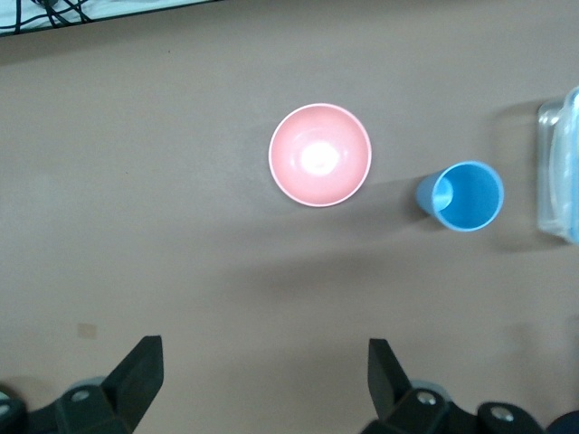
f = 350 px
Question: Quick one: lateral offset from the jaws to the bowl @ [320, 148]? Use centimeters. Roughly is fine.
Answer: right 6

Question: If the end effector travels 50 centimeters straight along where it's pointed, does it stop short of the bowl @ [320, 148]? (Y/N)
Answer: N

